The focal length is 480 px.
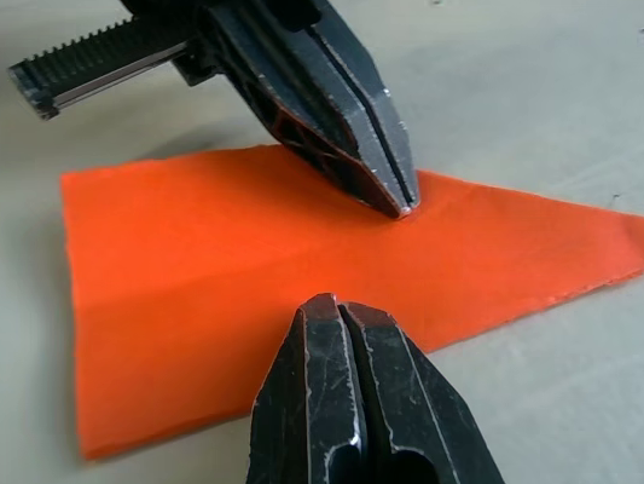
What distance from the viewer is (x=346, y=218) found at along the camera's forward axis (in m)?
0.124

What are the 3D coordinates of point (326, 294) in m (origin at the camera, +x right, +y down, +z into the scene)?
(0.001, 0.011, 0.099)

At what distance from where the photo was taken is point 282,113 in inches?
4.58

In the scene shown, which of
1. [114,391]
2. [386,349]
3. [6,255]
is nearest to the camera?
[386,349]

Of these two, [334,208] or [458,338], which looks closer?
[458,338]

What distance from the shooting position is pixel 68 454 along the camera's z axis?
3.45 inches

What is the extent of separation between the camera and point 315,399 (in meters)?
0.063

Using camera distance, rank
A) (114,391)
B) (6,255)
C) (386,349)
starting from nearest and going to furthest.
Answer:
(386,349) < (114,391) < (6,255)

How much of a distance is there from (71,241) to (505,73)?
0.486ft

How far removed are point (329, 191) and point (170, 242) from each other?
4.4cm

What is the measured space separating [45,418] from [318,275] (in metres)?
0.065

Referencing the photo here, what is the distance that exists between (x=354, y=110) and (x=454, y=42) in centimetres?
9.3

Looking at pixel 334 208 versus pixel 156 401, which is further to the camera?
pixel 334 208

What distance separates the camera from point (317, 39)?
0.377 feet

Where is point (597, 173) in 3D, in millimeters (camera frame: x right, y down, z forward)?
(75, -19, 131)

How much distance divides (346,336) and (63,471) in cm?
6.0

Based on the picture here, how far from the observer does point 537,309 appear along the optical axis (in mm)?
105

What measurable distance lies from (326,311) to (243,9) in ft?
0.260

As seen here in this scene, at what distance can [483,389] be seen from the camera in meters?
0.095

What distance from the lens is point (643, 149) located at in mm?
137

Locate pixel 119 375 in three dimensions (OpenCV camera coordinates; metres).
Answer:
(-0.042, 0.027, 0.095)

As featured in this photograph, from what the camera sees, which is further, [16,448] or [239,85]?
[239,85]

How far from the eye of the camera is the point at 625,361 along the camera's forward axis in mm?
98
